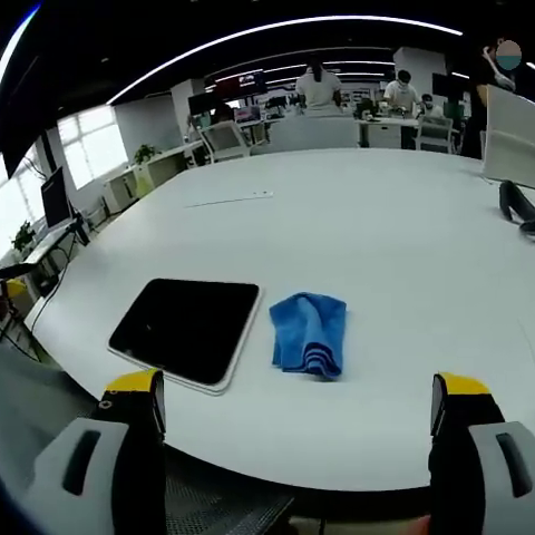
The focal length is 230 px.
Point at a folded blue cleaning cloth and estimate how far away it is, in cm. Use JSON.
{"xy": [310, 336], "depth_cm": 22.0}
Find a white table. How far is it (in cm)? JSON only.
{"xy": [385, 234], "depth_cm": 38.2}
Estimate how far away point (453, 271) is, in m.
0.28
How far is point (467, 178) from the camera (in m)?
0.58
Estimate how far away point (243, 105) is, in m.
2.56
